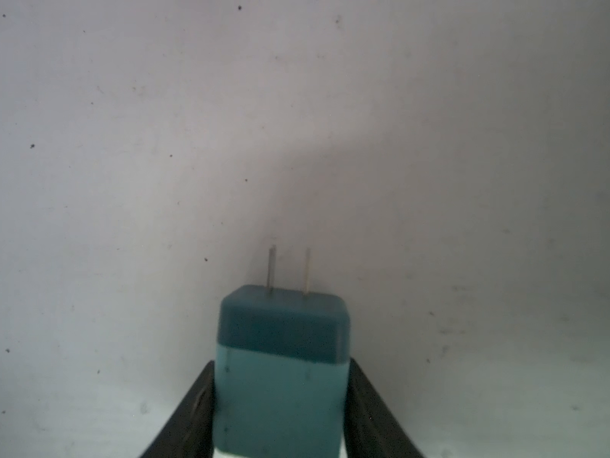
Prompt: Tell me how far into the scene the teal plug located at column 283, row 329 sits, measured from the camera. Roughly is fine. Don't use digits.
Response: seventy-six millimetres

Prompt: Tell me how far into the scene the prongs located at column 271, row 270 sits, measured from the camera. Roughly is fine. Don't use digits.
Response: one hundred one millimetres

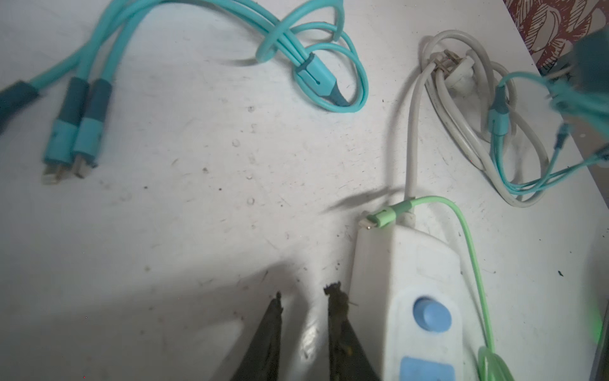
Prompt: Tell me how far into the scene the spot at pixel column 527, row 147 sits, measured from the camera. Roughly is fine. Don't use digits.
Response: two hundred sixty-nine millimetres

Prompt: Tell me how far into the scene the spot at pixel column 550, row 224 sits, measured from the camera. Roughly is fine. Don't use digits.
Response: two hundred forty-four millimetres

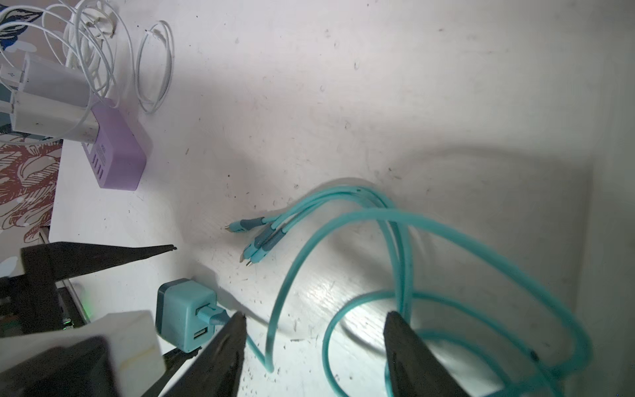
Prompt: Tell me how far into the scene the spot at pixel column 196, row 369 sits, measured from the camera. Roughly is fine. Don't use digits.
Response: sixty-four millimetres

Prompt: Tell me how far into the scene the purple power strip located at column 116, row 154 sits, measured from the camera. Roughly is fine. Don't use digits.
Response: two hundred forty-one millimetres

